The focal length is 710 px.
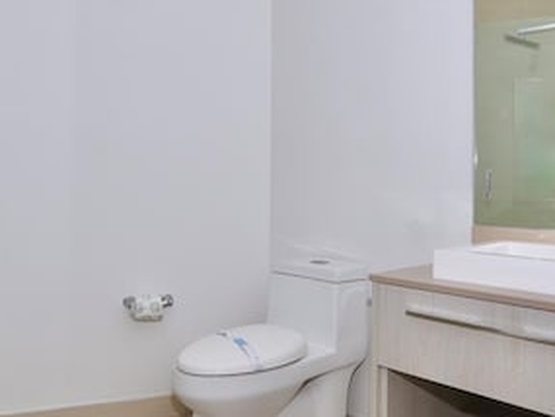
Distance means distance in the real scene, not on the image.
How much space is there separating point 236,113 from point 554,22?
4.89 feet

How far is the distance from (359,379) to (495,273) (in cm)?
113

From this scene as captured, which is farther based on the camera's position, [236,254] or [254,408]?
[236,254]

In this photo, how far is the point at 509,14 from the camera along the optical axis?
2.14 metres

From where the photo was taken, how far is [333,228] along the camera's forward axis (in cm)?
283

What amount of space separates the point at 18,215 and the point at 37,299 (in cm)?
33

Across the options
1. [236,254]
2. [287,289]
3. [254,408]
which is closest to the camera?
[254,408]

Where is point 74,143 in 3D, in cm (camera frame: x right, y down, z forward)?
(-80, -26, 284)

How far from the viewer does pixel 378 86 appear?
2.58 meters

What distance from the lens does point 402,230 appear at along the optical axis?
2516mm

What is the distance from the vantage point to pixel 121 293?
9.71 ft

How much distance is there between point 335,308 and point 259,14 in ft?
4.63

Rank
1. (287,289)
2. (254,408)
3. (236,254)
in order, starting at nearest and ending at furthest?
(254,408), (287,289), (236,254)

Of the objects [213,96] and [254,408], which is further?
[213,96]

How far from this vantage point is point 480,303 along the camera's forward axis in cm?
168

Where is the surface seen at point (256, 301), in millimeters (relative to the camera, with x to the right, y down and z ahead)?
(-92, 400, 3208)

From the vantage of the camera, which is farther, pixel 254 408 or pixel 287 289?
pixel 287 289

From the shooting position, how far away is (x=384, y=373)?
6.45ft

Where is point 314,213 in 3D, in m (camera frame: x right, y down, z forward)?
(0.15, 0.02, 2.93)

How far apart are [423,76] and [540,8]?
469 mm

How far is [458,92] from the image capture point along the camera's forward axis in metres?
2.29

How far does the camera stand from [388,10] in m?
2.52

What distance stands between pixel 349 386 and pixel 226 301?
27.4 inches
